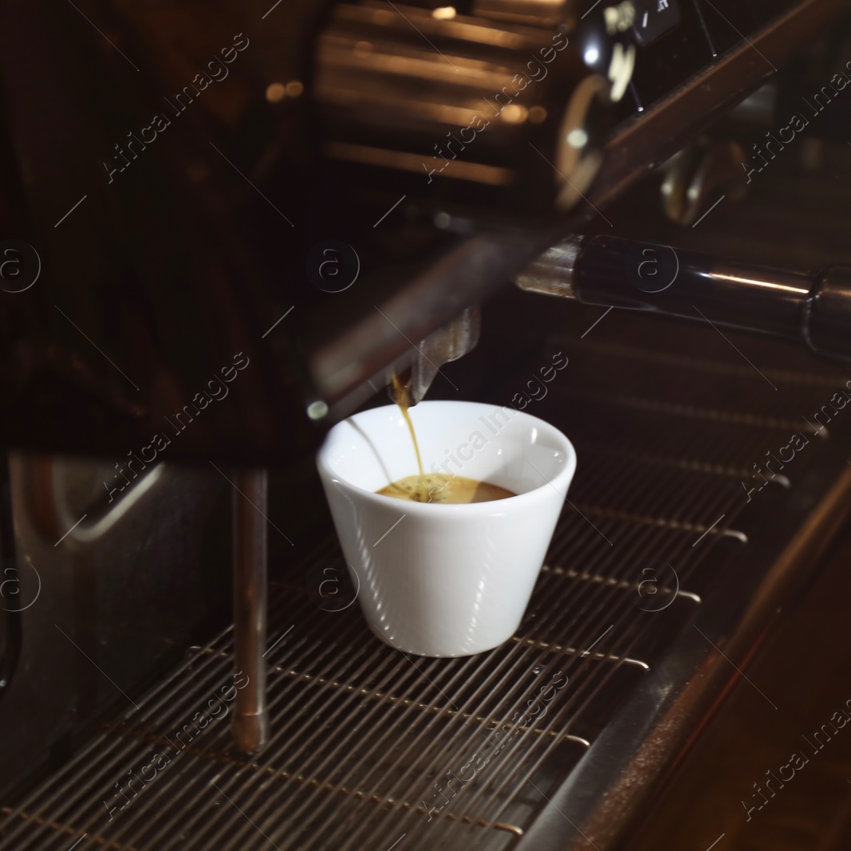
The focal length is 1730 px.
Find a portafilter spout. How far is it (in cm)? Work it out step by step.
Pixel: (436, 355)
Endpoints: (392, 399), (478, 309)
Apparent size = √((478 - 392)² + (399 - 309)²) = 124 px
Actual size ≈ 3.3 cm
Distance = focal length · actual size / apparent size = 1730 · 3.3 / 124 = 46.0 cm
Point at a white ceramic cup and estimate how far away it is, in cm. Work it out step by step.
Pixel: (445, 542)
Endpoints: (432, 655), (458, 402)
Apparent size = √((458 - 432)² + (655 - 402)²) = 254 px
Actual size ≈ 7.3 cm
Distance = focal length · actual size / apparent size = 1730 · 7.3 / 254 = 49.7 cm
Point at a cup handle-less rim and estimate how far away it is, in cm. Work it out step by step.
Pixel: (462, 506)
Endpoints: (319, 468), (574, 466)
Apparent size = √((574 - 319)² + (468 - 466)²) = 255 px
Actual size ≈ 7.4 cm
Distance = focal length · actual size / apparent size = 1730 · 7.4 / 255 = 50.2 cm
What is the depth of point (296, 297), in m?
0.331
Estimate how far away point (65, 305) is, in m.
0.337
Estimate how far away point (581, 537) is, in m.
0.568
